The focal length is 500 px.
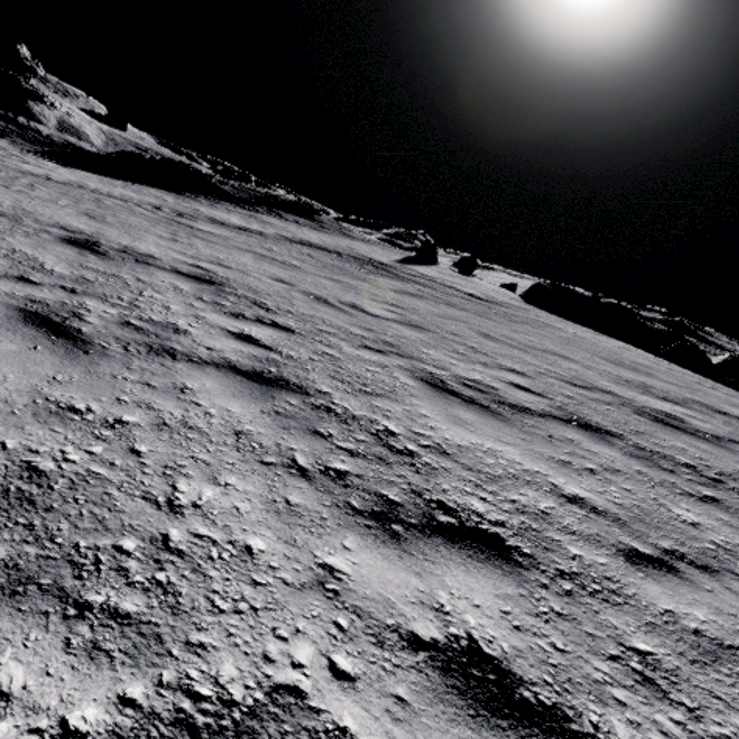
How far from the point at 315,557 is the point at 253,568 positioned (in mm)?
320

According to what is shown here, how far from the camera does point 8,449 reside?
2.18m

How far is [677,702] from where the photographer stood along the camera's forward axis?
7.17ft

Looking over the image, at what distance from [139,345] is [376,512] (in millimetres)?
2549

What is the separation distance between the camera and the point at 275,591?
1948mm

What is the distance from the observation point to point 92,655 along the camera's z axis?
1.42 meters

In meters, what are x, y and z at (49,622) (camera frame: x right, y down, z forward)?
(-1.01, 0.80, 1.47)

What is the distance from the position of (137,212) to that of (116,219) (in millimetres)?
3222

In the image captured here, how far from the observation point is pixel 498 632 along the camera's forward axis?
2.20 m

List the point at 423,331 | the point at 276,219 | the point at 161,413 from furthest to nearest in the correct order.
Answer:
1. the point at 276,219
2. the point at 423,331
3. the point at 161,413

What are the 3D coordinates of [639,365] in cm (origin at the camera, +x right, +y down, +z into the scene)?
(737, -9, 1461)

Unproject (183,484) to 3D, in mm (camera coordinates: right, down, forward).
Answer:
(-940, 576, 2411)

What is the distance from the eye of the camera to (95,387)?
3.07m

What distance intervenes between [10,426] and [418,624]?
2182mm

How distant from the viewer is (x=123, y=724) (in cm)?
128

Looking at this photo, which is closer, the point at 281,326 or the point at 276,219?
the point at 281,326

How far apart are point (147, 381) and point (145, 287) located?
308 centimetres

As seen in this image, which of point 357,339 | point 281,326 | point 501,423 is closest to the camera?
point 501,423

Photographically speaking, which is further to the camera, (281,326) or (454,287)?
(454,287)

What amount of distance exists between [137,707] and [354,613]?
89 centimetres

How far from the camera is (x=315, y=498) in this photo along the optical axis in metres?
2.72

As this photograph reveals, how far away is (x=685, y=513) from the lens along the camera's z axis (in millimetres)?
4505

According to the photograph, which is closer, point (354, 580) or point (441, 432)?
point (354, 580)
